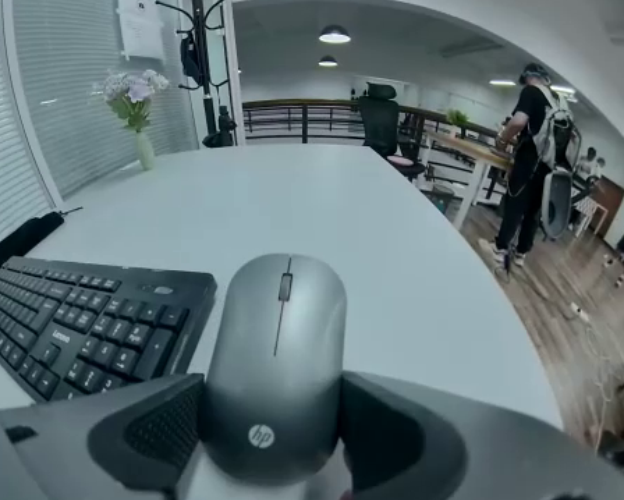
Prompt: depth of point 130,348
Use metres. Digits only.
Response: 0.094

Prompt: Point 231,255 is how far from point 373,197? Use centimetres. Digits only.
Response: 26.3

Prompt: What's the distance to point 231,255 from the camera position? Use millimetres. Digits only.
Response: 211

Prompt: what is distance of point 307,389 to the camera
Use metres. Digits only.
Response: 0.071

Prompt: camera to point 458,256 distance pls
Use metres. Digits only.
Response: 0.239

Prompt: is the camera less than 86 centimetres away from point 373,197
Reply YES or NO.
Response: YES.

